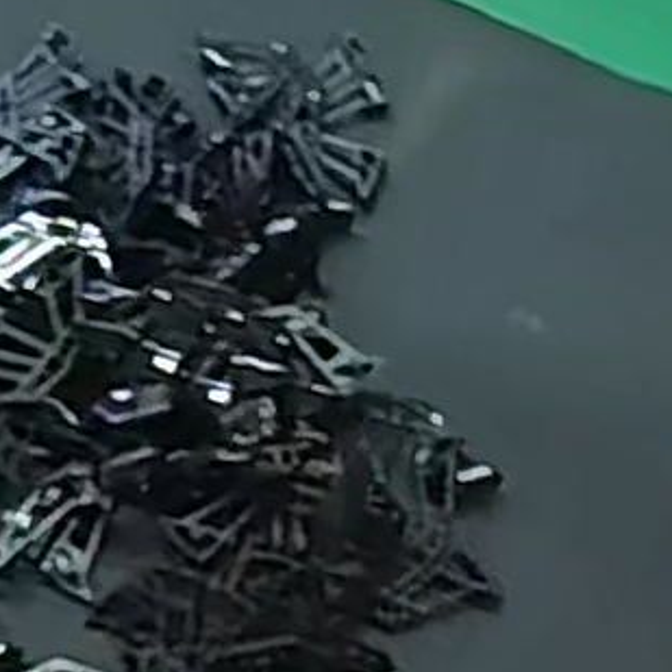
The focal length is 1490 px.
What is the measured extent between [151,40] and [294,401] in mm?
112

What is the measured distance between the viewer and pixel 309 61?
395mm

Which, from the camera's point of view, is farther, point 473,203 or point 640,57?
point 640,57

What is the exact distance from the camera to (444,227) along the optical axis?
0.385 metres

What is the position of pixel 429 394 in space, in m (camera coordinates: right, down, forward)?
(0.023, 0.014, 0.370)

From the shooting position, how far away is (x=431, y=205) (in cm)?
38.7

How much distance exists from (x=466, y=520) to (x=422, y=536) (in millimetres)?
14

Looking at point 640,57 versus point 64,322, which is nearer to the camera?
point 64,322

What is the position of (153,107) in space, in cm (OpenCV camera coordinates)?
(-4.8, -6.0, 38.6)

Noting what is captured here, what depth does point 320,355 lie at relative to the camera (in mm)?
357

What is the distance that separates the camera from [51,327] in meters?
0.355

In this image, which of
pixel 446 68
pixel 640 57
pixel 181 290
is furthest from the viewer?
pixel 640 57

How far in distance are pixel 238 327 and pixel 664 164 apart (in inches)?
4.75

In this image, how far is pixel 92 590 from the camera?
14.00 inches

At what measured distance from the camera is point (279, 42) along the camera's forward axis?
15.63 inches

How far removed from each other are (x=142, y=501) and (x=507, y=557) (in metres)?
0.087

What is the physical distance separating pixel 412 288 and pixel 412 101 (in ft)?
0.172

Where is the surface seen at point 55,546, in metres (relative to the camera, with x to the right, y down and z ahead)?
(-0.065, 0.049, 0.355)

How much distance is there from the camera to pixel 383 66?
1.306 feet

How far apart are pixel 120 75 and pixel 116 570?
0.128m

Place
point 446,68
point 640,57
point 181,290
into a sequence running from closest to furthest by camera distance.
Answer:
point 181,290
point 446,68
point 640,57

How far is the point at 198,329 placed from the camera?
1.150 feet

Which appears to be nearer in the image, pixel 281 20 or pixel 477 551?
pixel 477 551
